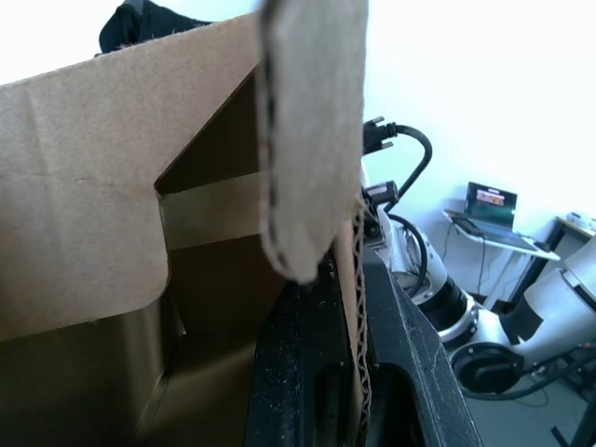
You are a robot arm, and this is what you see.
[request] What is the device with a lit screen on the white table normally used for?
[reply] Computing tasks
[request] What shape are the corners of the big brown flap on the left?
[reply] Rounded
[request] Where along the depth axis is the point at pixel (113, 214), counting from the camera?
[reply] 6.1 centimetres
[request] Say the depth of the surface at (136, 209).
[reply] 6.1 centimetres
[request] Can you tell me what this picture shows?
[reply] An open cardboard box fills the left side up close, with black gripper parts at its edge, while a white robot arm with black cables and a laptop on a small white table are visible to the right against a pale wall.
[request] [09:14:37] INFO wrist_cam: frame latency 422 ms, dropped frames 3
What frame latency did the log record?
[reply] 422 ms
